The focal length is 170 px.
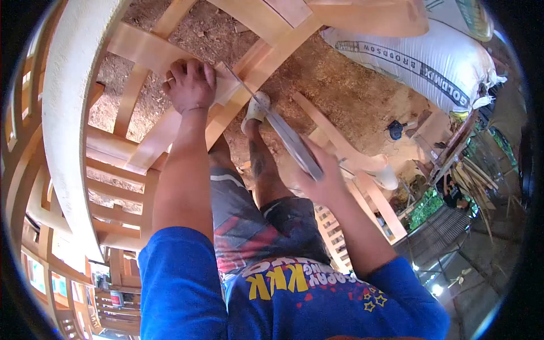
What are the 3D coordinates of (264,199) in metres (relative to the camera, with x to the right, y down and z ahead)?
(-0.021, 0.129, 0.642)

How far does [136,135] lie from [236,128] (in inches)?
23.50

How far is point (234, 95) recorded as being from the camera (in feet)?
1.376

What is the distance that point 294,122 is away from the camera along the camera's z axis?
1126 mm

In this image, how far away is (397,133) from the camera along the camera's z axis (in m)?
1.477

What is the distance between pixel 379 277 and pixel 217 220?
42.7cm

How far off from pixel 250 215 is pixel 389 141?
2093mm

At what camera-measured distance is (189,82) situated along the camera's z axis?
0.307m

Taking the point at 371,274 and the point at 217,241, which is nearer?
the point at 371,274

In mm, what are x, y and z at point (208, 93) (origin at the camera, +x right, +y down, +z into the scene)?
(-136, -156, 342)

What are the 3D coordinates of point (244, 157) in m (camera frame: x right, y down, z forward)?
(-0.178, -0.046, 1.179)

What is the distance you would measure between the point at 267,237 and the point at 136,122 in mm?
839

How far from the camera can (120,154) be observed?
1.207 feet

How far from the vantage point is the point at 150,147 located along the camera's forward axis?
41.6 cm

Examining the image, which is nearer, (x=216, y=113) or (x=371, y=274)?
(x=371, y=274)

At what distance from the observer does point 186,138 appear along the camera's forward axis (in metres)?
0.270

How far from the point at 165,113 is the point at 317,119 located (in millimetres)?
637

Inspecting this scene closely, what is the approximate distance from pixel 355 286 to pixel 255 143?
741 millimetres

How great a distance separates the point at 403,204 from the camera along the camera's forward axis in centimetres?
432.2

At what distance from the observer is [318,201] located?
299 millimetres
